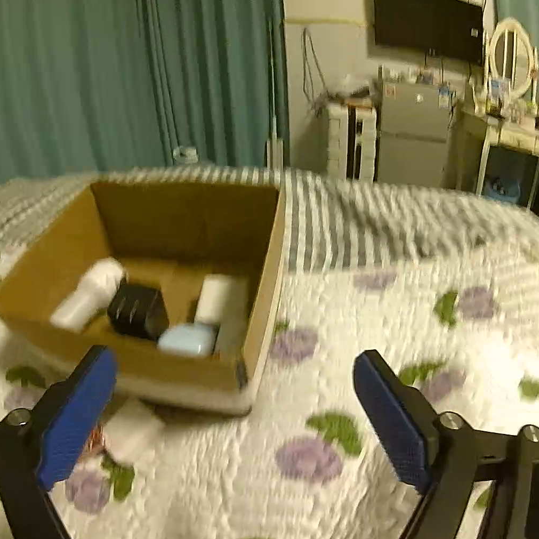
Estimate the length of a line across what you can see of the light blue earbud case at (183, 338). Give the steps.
True span ≈ 4.9 cm
Edge pixels: (159, 337), (215, 341)
Span in the image = √((215 − 159)² + (341 − 337)²) = 56 px
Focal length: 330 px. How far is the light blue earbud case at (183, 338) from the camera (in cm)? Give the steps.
Distance from the camera = focal length × true span / span in the image = 330 × 4.9 / 56 = 28.9 cm
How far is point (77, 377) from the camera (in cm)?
8.4
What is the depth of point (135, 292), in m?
0.271
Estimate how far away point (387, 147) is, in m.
1.537
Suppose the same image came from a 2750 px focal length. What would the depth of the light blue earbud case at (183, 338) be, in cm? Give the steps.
Distance from the camera = focal length × true span / span in the image = 2750 × 4.9 / 56 = 240.6 cm
